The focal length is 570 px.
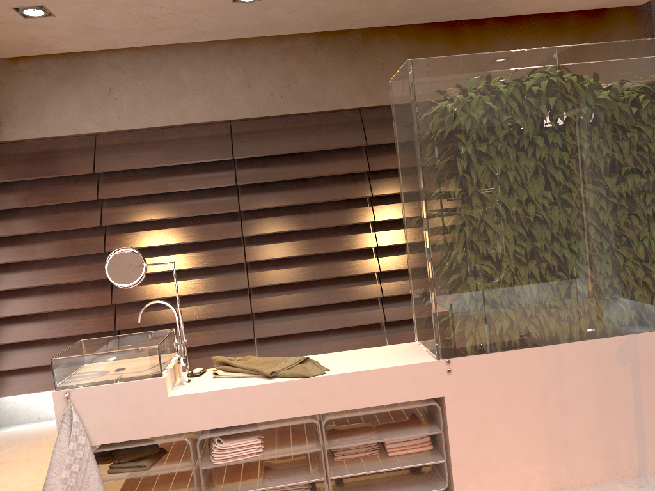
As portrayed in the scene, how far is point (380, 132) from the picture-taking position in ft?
13.9

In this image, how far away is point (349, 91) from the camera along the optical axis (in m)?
4.23

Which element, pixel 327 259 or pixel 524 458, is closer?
pixel 524 458

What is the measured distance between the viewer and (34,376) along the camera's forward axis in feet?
13.5

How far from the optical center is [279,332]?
4.19m

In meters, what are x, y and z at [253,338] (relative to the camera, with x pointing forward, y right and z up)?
(4.18, -0.54, -0.69)

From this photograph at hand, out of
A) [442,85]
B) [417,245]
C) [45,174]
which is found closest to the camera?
[442,85]

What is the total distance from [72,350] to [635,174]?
8.00ft

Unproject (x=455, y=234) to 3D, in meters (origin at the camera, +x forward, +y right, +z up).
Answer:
(2.26, 0.51, 0.04)

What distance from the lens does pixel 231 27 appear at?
144 inches

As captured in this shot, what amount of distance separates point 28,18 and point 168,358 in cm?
215

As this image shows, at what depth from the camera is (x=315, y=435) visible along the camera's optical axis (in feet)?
7.92

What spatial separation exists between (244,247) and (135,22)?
5.63 ft

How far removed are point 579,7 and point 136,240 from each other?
358cm

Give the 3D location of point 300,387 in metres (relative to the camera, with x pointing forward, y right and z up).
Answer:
(2.24, -0.11, -0.56)

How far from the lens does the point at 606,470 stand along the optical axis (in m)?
2.38

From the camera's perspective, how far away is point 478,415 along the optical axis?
2.31 metres

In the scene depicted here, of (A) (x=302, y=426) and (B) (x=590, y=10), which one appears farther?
(B) (x=590, y=10)

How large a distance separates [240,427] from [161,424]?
1.01 ft

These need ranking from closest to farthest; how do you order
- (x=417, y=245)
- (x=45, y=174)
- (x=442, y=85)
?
(x=442, y=85) < (x=417, y=245) < (x=45, y=174)

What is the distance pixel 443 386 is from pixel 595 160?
3.62 ft

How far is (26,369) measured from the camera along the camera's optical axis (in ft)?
13.5
